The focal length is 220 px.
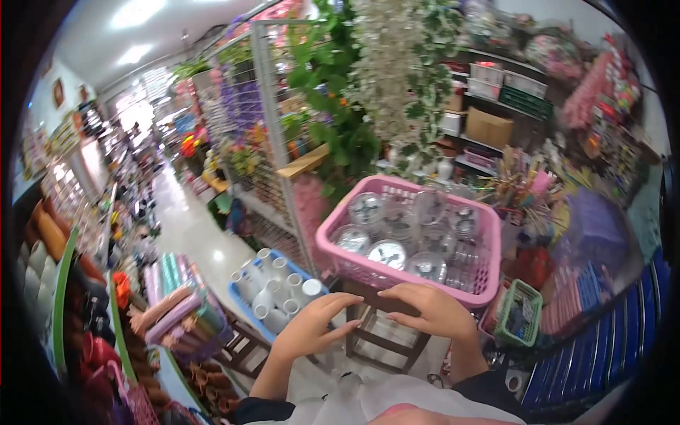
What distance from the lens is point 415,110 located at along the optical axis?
2.229 ft

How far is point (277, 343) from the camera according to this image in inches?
11.18

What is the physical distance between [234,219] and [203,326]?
111.7cm

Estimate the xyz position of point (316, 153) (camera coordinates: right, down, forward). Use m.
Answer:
(-0.121, -0.241, 0.889)

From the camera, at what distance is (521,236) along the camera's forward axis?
140.5 cm

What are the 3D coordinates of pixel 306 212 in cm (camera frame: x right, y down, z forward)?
(-17.7, 0.7, 100.2)

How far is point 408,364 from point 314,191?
973 mm

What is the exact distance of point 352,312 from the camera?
76.6cm

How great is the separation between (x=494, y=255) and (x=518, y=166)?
1253mm

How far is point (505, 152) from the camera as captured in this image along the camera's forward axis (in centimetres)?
118.6

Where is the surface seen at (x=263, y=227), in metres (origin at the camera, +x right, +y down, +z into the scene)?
(-0.638, 0.133, 1.612)

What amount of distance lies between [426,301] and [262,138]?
912mm

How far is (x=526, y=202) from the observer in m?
0.972

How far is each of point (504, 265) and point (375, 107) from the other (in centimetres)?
161.3

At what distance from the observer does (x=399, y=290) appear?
31.0 centimetres

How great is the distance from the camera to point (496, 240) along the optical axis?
0.417 m

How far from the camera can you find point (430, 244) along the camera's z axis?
0.505 meters
